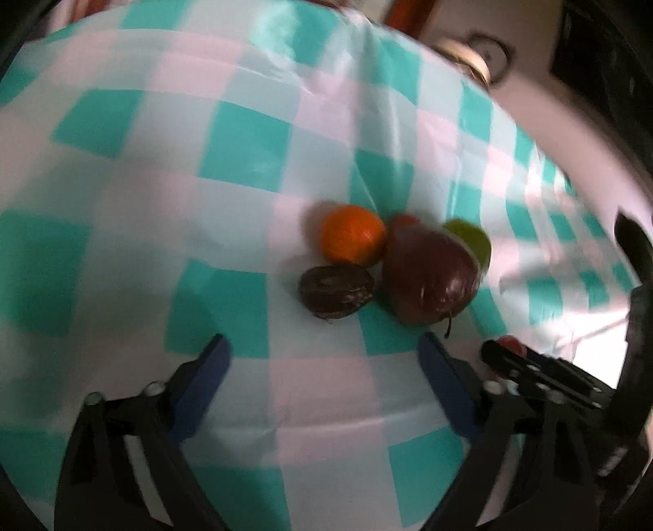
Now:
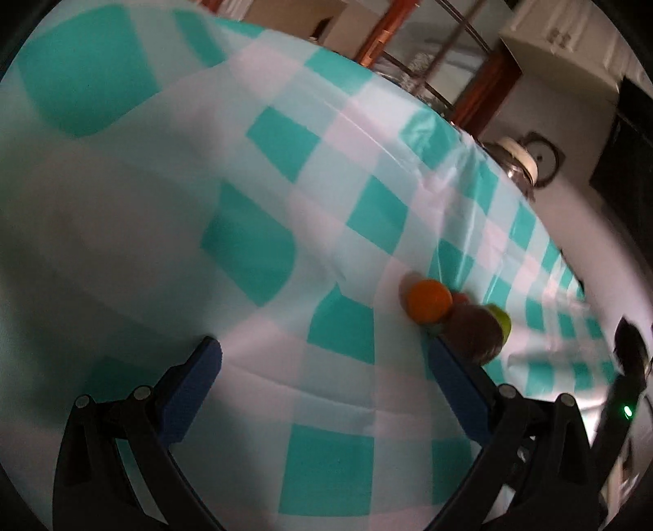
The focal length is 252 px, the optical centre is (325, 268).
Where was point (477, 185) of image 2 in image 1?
[387, 67]
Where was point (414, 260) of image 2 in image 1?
[321, 188]
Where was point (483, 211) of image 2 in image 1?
[408, 99]
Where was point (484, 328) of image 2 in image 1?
[443, 264]
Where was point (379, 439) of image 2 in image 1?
[290, 469]
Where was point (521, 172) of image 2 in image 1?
[469, 72]
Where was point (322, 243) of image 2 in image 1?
[169, 212]
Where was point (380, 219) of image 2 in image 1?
[249, 151]
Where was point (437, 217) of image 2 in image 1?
[342, 123]
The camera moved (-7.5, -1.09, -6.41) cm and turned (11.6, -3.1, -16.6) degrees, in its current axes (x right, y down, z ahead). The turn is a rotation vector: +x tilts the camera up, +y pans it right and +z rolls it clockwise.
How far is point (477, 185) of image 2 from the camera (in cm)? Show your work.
Same point in image 1: (387, 67)
Lens distortion: too large to triangulate
Depth by eye ≈ 23.7 cm
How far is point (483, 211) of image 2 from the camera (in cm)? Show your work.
Same point in image 1: (408, 99)
Lens distortion: too large to triangulate
Depth by eye ≈ 25.2 cm
